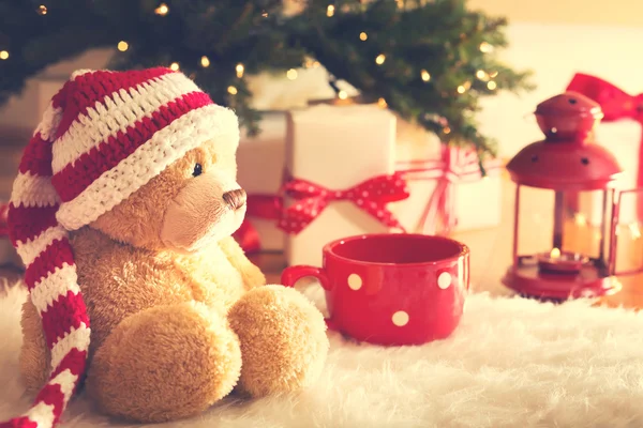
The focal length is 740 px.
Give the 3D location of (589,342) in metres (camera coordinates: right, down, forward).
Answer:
(0.25, 0.12, 0.69)

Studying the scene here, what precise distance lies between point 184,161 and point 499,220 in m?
0.78

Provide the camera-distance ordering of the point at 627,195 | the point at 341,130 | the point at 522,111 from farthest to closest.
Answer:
the point at 522,111 > the point at 627,195 > the point at 341,130

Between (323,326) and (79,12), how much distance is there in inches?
24.4

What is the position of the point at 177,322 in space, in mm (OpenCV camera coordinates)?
(-103, 78, 530)

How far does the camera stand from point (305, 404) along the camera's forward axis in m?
0.57

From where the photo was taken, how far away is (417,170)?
1096 millimetres

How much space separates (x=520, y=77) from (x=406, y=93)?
0.19 meters

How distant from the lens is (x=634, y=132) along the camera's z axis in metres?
1.07

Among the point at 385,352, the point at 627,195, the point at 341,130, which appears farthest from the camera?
the point at 627,195

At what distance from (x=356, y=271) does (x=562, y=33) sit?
3.59 feet

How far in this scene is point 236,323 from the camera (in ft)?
1.90

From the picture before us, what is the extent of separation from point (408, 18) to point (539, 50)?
0.65 metres

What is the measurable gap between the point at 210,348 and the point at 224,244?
7.5 inches

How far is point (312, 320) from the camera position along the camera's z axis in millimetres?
591

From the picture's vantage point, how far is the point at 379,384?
0.61 meters

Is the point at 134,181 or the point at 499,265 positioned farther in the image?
the point at 499,265

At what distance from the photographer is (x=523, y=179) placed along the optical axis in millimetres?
845

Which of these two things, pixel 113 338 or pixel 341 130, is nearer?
pixel 113 338

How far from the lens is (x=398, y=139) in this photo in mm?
1066

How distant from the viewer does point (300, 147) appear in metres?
0.93

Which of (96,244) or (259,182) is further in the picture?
(259,182)

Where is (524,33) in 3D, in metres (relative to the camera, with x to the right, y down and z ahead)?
(0.43, -0.38, 1.57)
